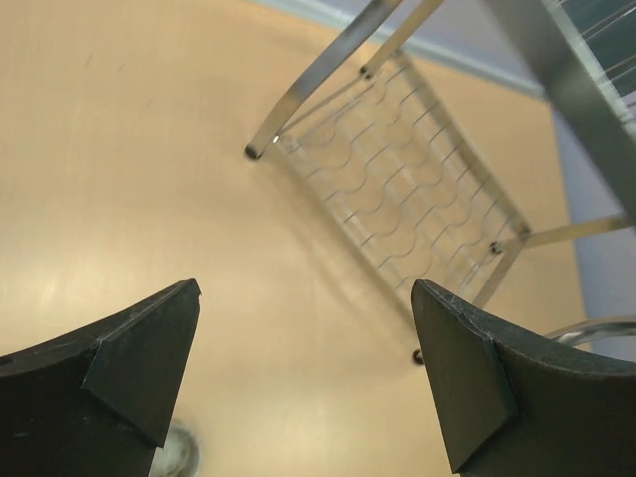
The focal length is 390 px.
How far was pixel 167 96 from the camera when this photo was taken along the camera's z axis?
0.496m

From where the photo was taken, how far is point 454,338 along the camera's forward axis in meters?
0.105

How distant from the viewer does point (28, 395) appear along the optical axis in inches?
2.55

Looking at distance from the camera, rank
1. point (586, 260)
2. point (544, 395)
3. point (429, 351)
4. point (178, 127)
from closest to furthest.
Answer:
point (544, 395)
point (429, 351)
point (178, 127)
point (586, 260)

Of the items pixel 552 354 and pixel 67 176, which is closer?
pixel 552 354

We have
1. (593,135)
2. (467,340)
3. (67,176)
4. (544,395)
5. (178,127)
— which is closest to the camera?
(544,395)

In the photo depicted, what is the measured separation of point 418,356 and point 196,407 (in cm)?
31.6

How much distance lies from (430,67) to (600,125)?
21.31 inches

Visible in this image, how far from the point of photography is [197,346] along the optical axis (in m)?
0.447

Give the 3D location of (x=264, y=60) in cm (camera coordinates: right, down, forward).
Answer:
(-7.8, -25.8, 57.0)

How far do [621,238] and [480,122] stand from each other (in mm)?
347

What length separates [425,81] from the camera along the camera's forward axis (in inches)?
24.03

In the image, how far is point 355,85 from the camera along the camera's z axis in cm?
63.1

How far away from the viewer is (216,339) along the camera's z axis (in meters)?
0.458

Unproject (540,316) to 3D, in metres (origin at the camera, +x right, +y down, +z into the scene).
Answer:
(0.407, 0.143, 0.705)

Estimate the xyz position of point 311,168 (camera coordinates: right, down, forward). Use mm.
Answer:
(-9, -100, 562)

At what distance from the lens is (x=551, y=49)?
0.238m

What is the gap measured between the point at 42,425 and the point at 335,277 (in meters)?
0.481

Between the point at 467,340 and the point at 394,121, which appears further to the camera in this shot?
the point at 394,121

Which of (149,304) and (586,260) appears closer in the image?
(149,304)

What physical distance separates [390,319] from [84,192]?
42.3cm

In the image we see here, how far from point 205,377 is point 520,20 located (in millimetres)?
437

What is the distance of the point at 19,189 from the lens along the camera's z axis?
0.406 metres
